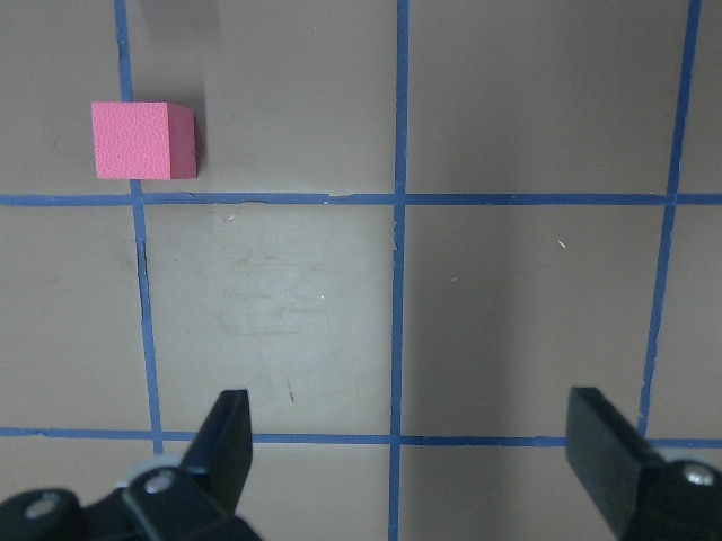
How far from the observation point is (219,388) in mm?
518

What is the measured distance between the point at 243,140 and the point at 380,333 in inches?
8.51

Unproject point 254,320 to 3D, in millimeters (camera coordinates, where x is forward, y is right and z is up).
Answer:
(502, -110, -49)

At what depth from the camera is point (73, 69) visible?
1.501 feet

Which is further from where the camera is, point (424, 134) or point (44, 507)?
point (424, 134)

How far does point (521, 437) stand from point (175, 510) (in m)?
0.48

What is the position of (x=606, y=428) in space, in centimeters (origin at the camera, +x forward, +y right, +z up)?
(11.9, 5.4, -3.6)

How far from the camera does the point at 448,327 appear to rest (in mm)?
498

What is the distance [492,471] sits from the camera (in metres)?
0.53

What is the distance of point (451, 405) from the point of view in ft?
1.69

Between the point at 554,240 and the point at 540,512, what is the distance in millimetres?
281

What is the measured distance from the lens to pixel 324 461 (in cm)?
53.1

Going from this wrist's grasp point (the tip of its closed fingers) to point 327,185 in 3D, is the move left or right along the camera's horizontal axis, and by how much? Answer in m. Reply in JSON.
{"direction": "left", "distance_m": 0.050}

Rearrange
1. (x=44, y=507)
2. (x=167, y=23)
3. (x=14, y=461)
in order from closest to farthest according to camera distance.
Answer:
1. (x=44, y=507)
2. (x=167, y=23)
3. (x=14, y=461)

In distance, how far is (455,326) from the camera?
0.50 meters

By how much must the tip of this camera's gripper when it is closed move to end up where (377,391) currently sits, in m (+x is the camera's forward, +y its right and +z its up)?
(0.354, -0.005, -0.081)

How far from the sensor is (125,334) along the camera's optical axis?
1.669ft

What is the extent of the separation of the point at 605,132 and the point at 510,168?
8.5 cm

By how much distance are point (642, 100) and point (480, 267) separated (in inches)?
7.76

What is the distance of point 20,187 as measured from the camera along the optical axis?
0.48 metres

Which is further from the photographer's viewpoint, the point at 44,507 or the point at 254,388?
the point at 254,388

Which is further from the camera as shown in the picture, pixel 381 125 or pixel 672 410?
pixel 672 410

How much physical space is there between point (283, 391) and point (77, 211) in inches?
10.06

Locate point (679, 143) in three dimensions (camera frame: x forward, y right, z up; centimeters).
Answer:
(45.6, 26.8, 10.9)

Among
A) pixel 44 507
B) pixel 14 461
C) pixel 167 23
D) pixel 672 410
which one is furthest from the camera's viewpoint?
pixel 14 461

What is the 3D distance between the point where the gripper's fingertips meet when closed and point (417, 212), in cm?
33.0

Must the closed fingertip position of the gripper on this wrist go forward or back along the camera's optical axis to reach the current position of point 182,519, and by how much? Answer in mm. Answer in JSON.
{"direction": "back", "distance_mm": 73}
